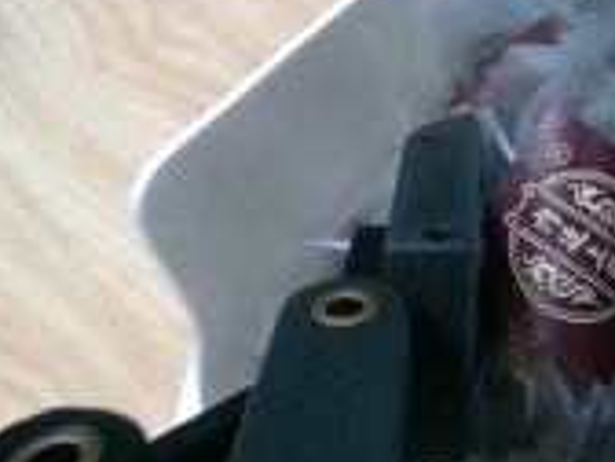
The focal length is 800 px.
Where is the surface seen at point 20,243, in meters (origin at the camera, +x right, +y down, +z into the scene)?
(-0.092, 0.003, 0.285)

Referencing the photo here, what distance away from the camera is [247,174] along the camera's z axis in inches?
5.98

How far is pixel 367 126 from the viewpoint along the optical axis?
0.166m

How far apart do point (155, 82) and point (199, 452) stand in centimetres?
26.1

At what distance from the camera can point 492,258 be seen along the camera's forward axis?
87 mm

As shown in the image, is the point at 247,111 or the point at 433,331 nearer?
the point at 433,331

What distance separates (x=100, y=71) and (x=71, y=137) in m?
0.034

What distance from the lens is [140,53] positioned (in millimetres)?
328

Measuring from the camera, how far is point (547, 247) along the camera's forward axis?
83 millimetres

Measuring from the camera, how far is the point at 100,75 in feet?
1.065

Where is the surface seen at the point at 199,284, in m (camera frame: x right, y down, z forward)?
(-0.019, 0.010, 0.158)

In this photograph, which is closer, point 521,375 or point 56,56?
point 521,375

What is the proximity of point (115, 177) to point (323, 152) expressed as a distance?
14.7 cm

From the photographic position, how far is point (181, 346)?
0.817 ft

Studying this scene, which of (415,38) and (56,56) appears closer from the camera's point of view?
(415,38)

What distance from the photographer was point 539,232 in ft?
0.273

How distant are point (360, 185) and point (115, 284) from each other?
0.119 meters

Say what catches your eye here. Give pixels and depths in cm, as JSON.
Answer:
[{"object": "dark red label", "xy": [572, 243], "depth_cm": 8.2}]
